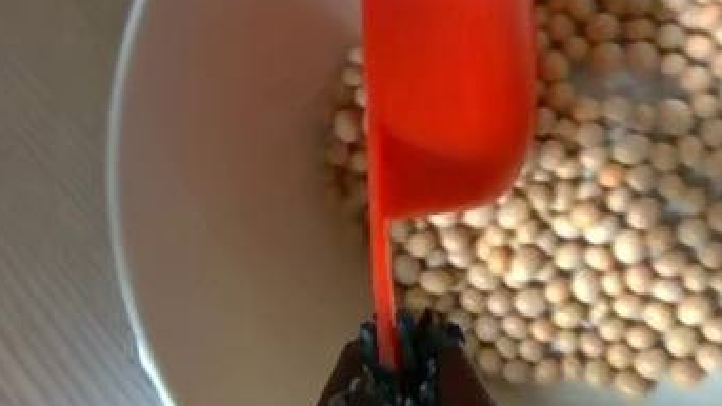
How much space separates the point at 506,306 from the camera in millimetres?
168

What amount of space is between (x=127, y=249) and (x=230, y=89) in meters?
0.042

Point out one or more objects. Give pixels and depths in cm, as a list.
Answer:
- red scoop (445, 47): 11.2 cm
- beans (664, 154): 15.3 cm

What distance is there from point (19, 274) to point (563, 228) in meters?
0.225

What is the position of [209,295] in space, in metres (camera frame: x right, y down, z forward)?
(-0.032, 0.019, 0.148)

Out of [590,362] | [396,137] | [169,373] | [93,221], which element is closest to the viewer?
[396,137]

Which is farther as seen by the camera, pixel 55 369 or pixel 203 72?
pixel 55 369

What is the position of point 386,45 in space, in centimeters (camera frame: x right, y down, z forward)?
(0.4, -2.6, 11.0)

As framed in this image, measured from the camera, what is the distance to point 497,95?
0.114 m

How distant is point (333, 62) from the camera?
179 mm

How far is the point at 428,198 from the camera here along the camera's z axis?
115mm

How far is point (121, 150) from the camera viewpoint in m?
0.138

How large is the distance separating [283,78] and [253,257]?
44mm

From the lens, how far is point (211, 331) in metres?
0.145

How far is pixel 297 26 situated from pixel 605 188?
0.272ft

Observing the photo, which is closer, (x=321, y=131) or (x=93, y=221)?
(x=321, y=131)

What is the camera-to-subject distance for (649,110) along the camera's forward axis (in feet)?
0.509

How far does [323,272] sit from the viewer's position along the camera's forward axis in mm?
174
